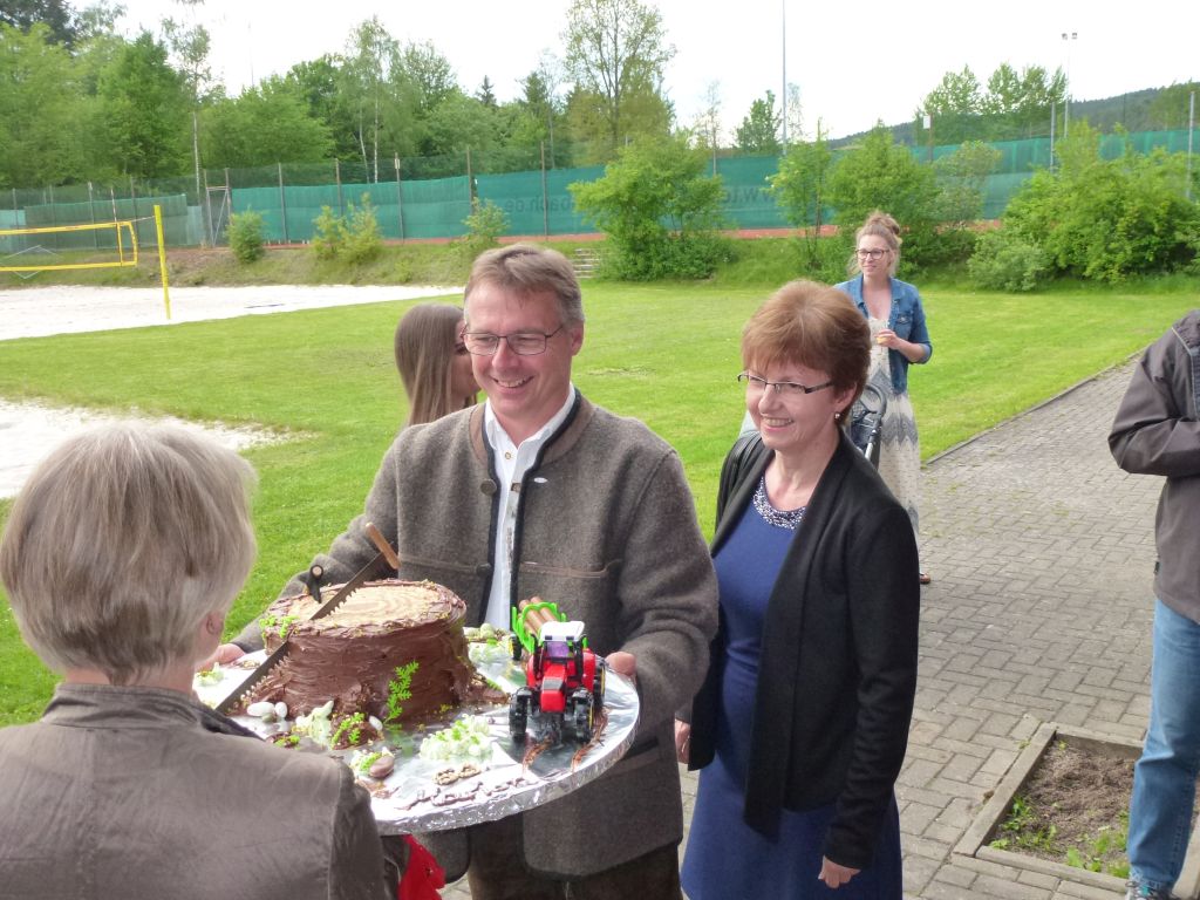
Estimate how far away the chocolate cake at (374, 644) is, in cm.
129.8
